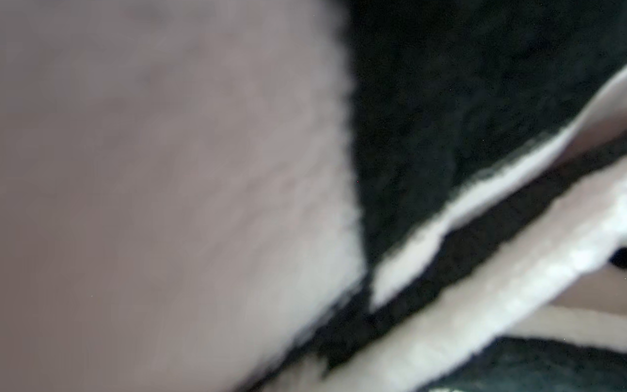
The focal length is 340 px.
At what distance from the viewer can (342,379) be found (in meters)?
0.07

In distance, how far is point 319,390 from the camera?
0.07 meters

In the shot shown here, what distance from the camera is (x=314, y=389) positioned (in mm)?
69

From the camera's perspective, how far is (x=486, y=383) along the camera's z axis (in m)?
0.08

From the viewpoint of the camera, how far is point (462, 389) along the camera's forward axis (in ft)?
0.26

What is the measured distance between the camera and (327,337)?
7.4 cm

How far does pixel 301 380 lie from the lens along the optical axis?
0.07m
